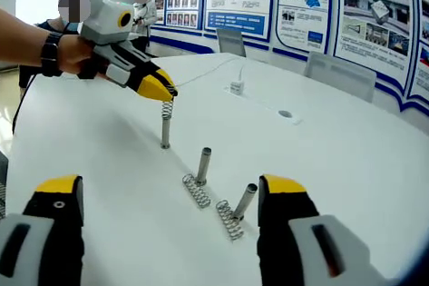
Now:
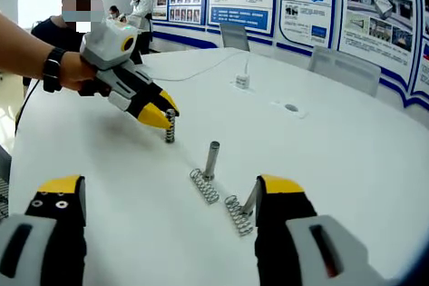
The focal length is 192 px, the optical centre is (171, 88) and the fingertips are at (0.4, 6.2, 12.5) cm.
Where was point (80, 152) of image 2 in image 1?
[77, 154]
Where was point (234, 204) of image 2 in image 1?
[225, 209]
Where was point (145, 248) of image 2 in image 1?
[139, 250]
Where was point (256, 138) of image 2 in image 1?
[248, 144]
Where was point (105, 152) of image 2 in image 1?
[102, 154]
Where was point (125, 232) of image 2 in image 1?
[120, 234]
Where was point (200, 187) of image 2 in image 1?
[193, 191]
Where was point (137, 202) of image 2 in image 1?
[131, 205]
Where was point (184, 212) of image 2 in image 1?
[176, 215]
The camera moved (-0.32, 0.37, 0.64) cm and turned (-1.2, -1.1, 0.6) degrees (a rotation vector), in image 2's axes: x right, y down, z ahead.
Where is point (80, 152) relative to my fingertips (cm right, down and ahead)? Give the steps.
Match in image 1: (77, 154)
Lens distortion: too large to triangulate
Depth by eye: about 26.2 cm
Right of the camera: about -14.1 cm
Down from the camera: about 10.0 cm
From the fingertips = (right, down, depth) - fingertips = (-14.1, 10.0, 26.2) - (0.4, 6.2, 12.5) = (-14.5, 3.8, 13.7) cm
Would the fingertips close on that exact spot? no
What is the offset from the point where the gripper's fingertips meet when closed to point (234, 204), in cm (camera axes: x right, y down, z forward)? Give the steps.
Match in image 1: (225, 209)
Lens distortion: too large to triangulate
Depth by eye: about 18.5 cm
Right of the camera: about 7.4 cm
Down from the camera: about 13.5 cm
From the fingertips = (right, down, depth) - fingertips = (7.4, 13.5, 18.5) - (0.4, 6.2, 12.5) = (7.0, 7.3, 6.0) cm
Would the fingertips close on that exact spot? no
